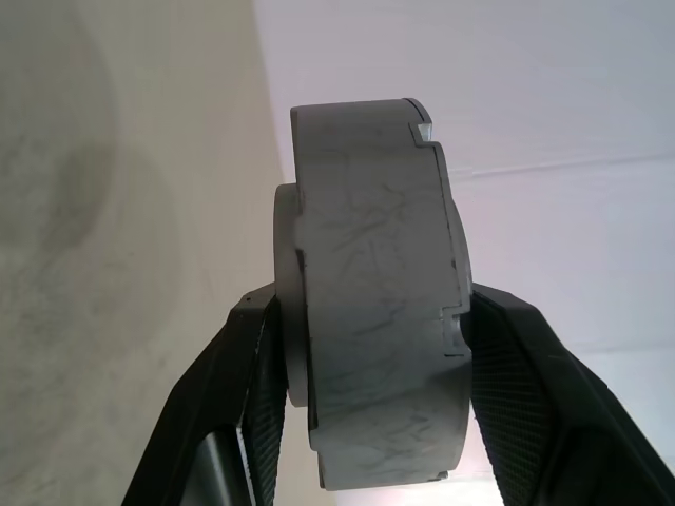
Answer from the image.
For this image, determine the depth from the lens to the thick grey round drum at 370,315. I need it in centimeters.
It's about 7.8 centimeters away.
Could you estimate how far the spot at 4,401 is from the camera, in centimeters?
Somewhere near 12.1 centimeters.
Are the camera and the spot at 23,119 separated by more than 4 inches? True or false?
True
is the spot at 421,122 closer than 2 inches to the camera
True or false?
False
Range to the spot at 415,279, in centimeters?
Maybe 8.0 centimeters.
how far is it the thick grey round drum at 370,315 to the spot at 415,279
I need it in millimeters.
Straight line: 11 millimeters.
